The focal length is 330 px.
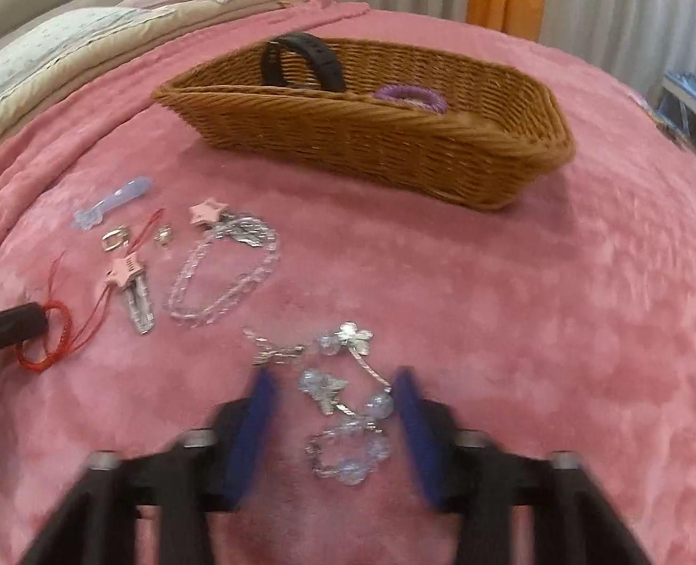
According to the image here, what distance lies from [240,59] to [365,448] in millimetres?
330

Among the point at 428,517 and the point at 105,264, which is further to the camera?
the point at 105,264

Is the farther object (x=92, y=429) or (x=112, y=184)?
(x=112, y=184)

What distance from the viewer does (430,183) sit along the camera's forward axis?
18.0 centimetres

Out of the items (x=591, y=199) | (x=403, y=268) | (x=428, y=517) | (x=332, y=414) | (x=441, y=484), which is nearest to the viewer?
(x=441, y=484)

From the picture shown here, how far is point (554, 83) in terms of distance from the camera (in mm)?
429

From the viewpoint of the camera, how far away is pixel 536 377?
120mm

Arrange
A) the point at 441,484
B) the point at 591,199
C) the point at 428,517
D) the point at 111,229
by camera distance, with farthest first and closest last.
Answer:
1. the point at 591,199
2. the point at 111,229
3. the point at 428,517
4. the point at 441,484

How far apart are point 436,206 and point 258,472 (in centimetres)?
16.3

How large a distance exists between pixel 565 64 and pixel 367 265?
1.031 meters

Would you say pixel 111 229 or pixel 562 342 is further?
pixel 111 229

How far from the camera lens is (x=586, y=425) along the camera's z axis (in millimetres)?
104

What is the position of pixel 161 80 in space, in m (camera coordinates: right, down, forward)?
(-0.271, -0.305, 0.362)

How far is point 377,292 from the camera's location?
0.482 feet

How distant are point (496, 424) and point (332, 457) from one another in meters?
0.064

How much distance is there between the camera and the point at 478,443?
7.5cm

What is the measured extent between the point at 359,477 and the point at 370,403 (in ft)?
0.093

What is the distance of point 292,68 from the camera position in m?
0.297

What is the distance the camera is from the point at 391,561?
0.259 ft

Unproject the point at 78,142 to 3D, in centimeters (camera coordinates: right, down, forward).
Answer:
(-30.8, -16.9, 25.7)

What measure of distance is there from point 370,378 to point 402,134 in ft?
0.373

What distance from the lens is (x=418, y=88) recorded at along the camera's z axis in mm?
223

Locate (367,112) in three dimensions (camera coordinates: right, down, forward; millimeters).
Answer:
(10, -80, 141)
